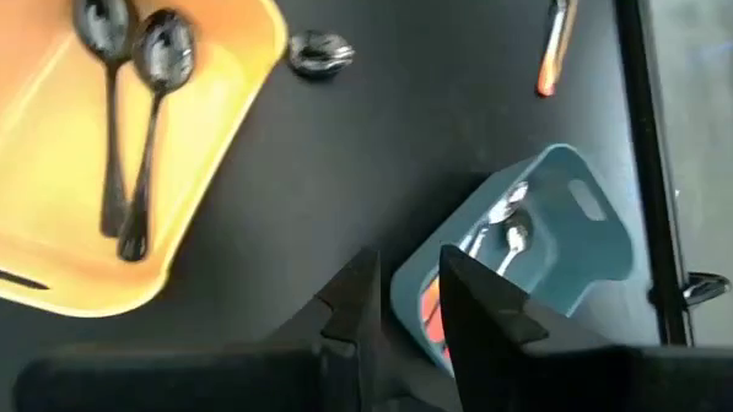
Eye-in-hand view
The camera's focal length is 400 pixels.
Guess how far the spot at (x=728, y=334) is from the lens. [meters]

2.121 m

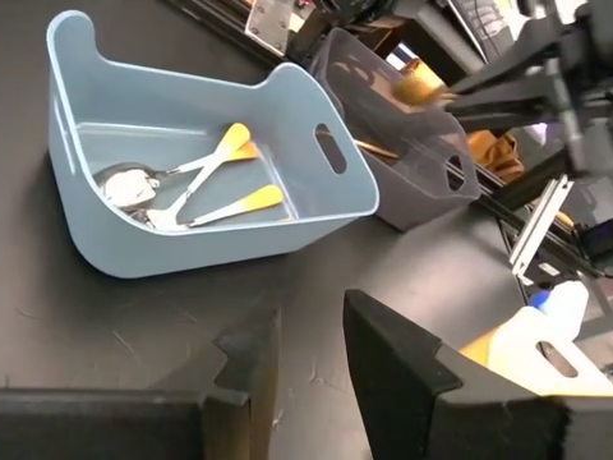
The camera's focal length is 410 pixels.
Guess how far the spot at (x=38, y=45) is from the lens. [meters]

0.289 m

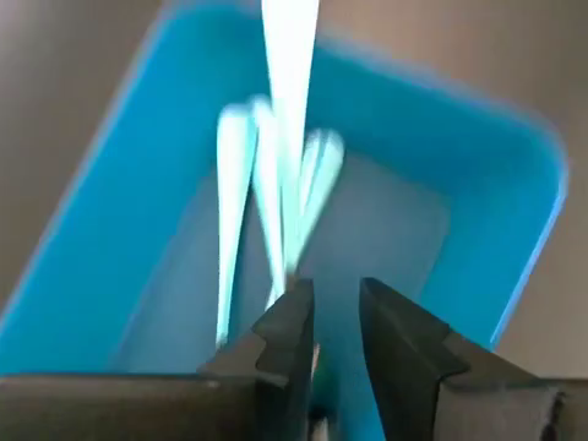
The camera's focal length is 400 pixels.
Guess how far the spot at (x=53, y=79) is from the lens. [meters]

0.201 m

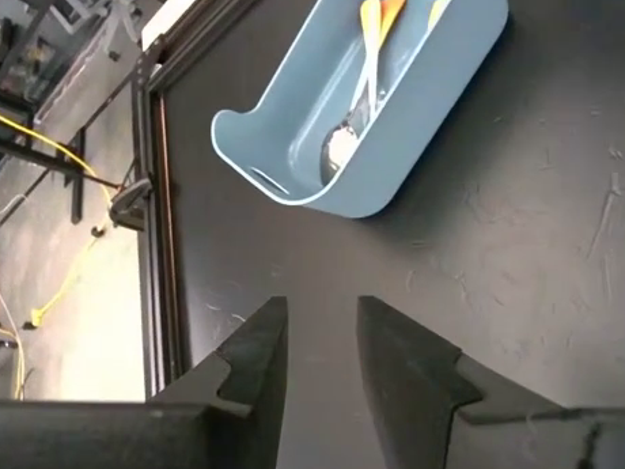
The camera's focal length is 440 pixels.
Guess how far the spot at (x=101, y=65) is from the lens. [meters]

3.053 m

